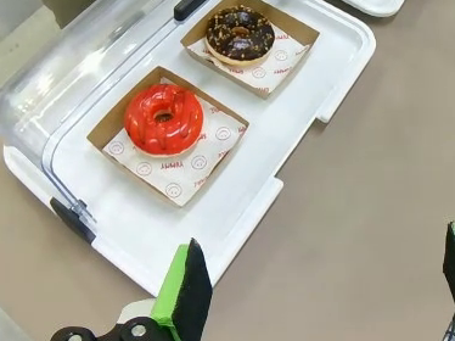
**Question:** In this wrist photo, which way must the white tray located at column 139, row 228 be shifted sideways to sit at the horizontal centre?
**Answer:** right

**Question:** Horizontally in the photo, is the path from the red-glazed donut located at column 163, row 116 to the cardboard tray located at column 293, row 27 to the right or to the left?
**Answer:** right

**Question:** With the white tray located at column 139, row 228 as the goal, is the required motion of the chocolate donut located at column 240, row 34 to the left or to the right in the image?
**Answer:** left

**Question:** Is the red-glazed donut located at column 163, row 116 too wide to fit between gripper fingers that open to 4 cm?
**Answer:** yes

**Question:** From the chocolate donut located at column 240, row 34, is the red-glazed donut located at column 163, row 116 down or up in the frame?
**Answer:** down

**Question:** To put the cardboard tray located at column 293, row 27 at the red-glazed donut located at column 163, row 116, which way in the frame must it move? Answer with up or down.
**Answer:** down

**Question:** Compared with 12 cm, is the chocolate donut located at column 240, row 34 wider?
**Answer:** no

